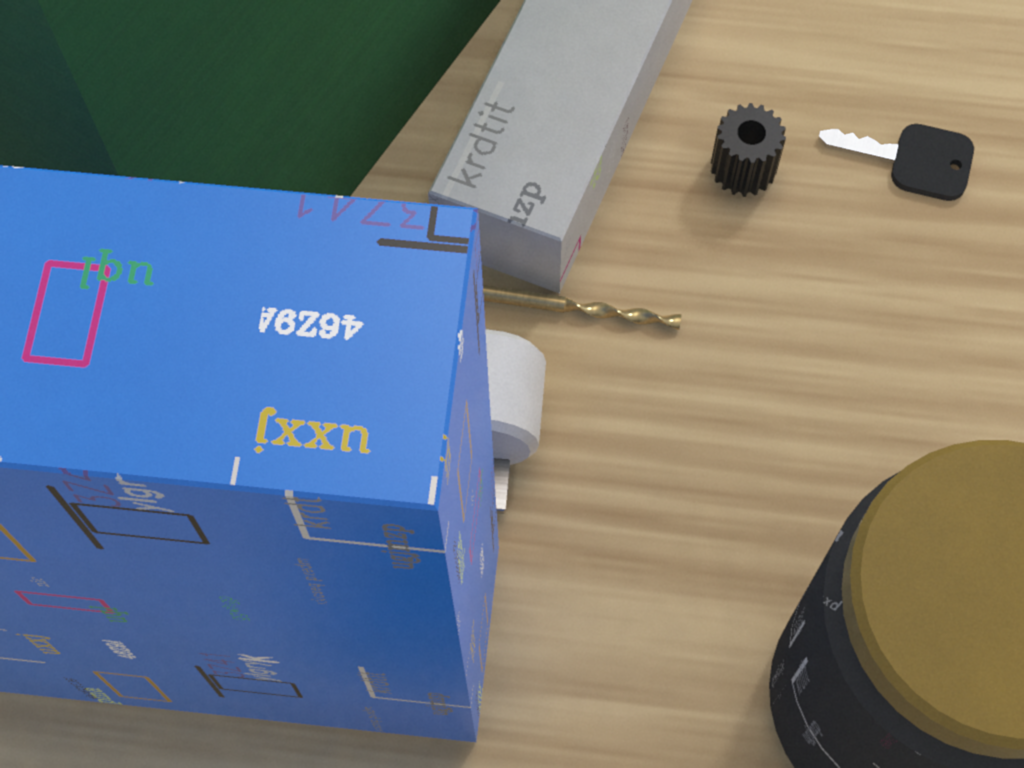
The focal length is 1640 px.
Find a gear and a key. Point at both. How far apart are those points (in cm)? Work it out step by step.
Gear: at (747, 149), depth ≈ 52.7 cm
Key: at (916, 158), depth ≈ 54.7 cm
Gap across the image ≈ 5.9 cm
Depth gap = 54.7 - 52.7 = 2.0 cm
Total distance = sqrt(gap across the image^2 + depth gap^2) = sqrt(5.9^2 + 2.0^2) = 6.2 cm
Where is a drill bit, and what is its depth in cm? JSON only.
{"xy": [571, 305], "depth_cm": 52.7}
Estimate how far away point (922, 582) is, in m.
0.368
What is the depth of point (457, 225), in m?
0.301
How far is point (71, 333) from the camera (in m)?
0.293
